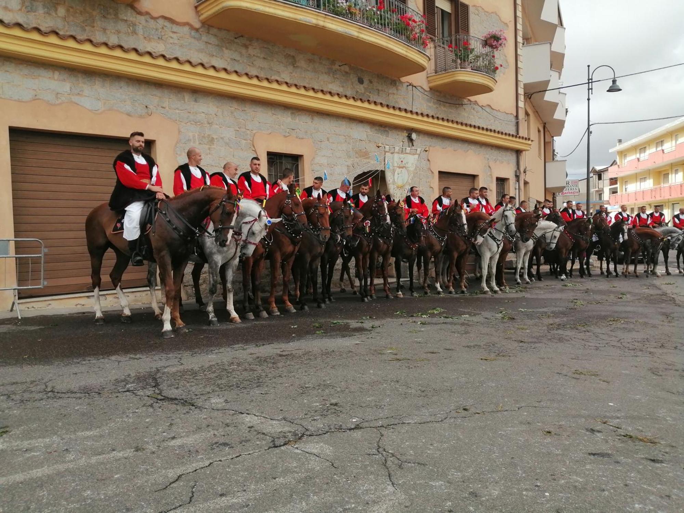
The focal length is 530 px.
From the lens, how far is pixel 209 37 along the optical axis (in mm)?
12000

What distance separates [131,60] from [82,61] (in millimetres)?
921

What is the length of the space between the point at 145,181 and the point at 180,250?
1201mm

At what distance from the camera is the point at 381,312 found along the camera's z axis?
33.0 feet

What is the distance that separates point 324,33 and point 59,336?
946cm

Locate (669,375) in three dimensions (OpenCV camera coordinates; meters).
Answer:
(3.46, 1.25, 5.62)

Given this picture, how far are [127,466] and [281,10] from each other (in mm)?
11030

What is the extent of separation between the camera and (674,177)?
5184cm

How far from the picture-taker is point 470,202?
15375 millimetres

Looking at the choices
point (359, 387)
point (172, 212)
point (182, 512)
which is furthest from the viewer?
point (172, 212)

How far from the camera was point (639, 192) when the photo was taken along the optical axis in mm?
57812

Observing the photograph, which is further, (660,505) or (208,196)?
(208,196)

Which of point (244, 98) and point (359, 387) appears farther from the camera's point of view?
point (244, 98)

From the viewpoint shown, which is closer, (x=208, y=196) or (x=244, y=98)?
(x=208, y=196)

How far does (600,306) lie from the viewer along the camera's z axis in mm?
10922

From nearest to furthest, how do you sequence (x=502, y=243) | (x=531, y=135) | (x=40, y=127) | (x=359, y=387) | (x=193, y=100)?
1. (x=359, y=387)
2. (x=40, y=127)
3. (x=193, y=100)
4. (x=502, y=243)
5. (x=531, y=135)

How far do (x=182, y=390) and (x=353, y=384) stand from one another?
1.58 m

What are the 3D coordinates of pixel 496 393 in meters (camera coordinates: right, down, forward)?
(1.40, 1.24, 4.81)

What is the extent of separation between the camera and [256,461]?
3371 millimetres

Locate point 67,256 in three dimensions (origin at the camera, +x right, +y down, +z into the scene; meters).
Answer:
(-5.19, 0.00, 10.06)

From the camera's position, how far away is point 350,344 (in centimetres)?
697

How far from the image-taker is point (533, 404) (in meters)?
4.52

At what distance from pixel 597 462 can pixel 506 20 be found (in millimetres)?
22022
